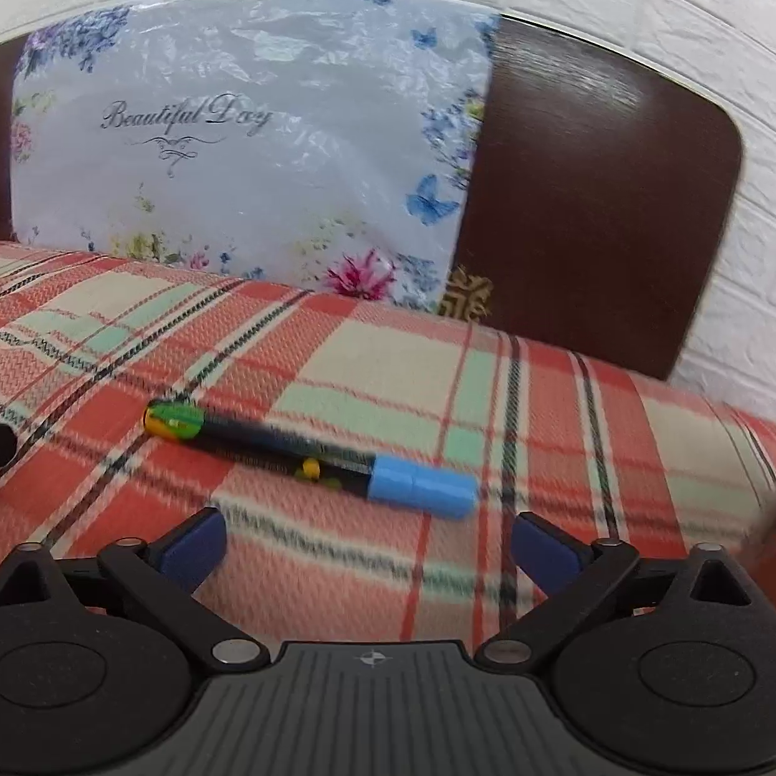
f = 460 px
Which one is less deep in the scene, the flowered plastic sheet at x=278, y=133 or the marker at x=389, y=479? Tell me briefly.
I'd say the marker.
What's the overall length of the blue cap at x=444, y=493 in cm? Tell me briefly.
4 centimeters.
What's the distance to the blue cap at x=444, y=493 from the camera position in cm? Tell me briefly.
Maybe 17 centimeters.
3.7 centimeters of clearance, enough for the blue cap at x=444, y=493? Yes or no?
yes
